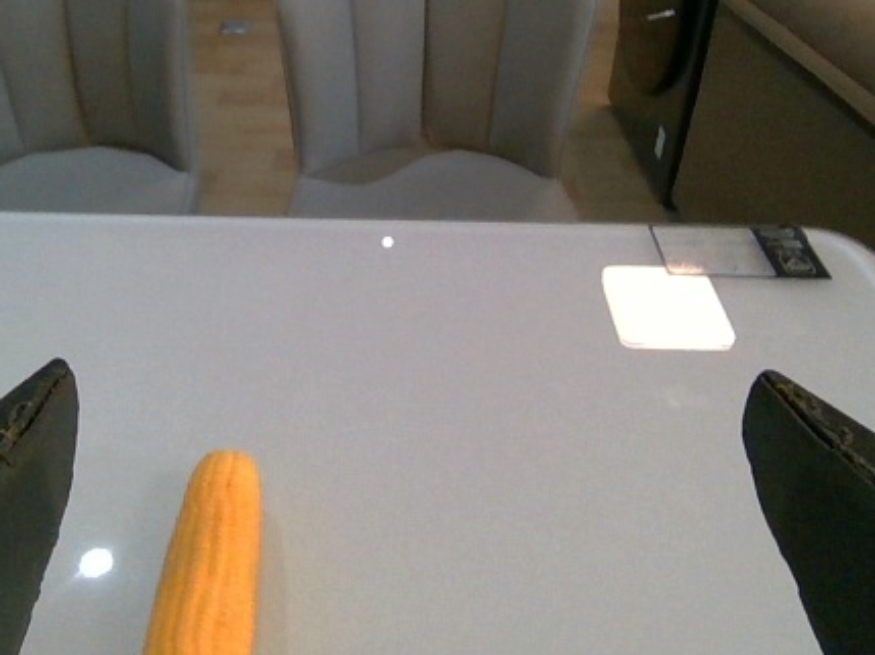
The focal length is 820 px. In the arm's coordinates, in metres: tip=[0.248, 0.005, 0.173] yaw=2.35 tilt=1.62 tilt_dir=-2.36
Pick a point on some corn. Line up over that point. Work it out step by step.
Corn: pixel (204, 607)
Going straight down, the gripper lands: below the picture
Offset right in the picture: about -0.080 m
Offset up in the picture: about 0.170 m
Picture right, in the arm's axes = (cos(yaw), sin(yaw)) = (cos(2.35), sin(2.35)) = (-0.703, 0.711)
Picture up, in the arm's axes = (-sin(yaw), cos(yaw)) = (-0.711, -0.703)
Move = offset right * picture right + offset up * picture up = -0.080 * (-0.703, 0.711) + 0.170 * (-0.711, -0.703) = (-0.065, -0.176) m
New position = tip + move = (0.248, 0.005) + (-0.065, -0.176) = (0.183, -0.171) m
Length of the move = sqrt((-0.065)^2 + (-0.176)^2) = 0.188 m
Already lined up (within 0.02 m)? 0.188 >= 0.02, so no
